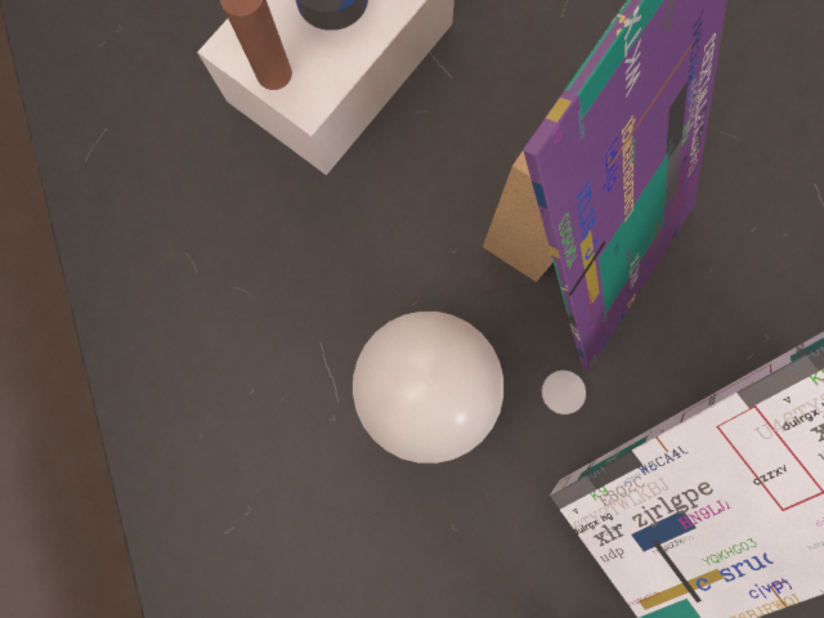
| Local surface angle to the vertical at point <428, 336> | 55 degrees |
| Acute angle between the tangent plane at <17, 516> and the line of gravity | 0 degrees |
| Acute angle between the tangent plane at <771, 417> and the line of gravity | 56 degrees |
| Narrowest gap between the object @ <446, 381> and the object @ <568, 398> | 0.032 metres |
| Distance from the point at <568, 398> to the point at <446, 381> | 0.090 metres |
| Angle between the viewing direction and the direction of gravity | 10 degrees |
